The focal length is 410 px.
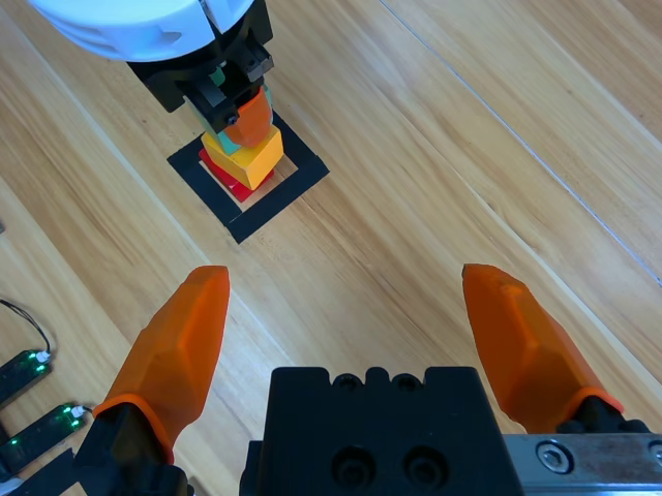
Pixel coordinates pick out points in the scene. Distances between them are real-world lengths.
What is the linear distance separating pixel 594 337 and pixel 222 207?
1.108 feet

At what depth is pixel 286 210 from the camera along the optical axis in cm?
35.3

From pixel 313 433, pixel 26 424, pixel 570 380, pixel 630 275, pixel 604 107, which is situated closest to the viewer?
pixel 313 433

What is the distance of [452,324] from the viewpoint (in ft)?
1.118

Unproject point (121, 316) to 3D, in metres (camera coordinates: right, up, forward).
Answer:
(-0.172, -0.049, 0.332)

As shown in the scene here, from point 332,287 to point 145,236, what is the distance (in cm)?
16.6

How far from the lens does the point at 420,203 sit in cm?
35.8

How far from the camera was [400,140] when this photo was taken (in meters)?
0.368

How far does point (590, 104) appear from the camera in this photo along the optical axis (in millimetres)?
380

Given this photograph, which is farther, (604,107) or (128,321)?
(604,107)

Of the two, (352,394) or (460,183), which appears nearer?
(352,394)

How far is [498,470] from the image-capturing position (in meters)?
0.064

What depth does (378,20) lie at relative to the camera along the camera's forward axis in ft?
1.275

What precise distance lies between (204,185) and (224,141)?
109 millimetres

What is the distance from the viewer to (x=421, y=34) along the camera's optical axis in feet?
1.271

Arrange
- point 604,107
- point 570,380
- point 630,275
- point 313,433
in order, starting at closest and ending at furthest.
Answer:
point 313,433
point 570,380
point 630,275
point 604,107

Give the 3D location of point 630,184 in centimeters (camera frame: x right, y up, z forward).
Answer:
(27.5, 6.6, 36.8)

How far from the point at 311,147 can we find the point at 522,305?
0.939ft

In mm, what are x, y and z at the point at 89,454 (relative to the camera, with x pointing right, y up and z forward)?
(-43, -36, 72)

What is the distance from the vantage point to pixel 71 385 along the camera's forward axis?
12.62 inches

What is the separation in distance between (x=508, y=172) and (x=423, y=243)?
0.105 meters

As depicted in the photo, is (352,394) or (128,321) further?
(128,321)

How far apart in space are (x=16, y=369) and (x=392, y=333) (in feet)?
0.980
